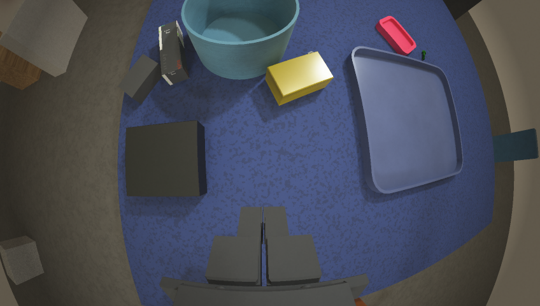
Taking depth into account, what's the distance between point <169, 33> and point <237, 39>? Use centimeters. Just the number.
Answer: 9.8
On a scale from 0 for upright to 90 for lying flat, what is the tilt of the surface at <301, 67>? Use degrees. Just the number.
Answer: 90
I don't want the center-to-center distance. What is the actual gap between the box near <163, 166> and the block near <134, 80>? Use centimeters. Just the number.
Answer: 4.3
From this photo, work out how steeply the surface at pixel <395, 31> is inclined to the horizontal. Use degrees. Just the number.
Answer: 0
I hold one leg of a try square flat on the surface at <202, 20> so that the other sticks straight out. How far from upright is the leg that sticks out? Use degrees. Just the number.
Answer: 88
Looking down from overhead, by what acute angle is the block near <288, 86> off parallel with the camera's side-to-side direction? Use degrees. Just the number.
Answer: 26
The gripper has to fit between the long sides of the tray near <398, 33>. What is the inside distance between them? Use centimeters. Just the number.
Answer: 5.2
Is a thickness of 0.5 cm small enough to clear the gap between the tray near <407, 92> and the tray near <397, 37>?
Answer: Yes
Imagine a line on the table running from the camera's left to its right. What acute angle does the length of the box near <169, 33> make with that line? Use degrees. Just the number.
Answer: 73
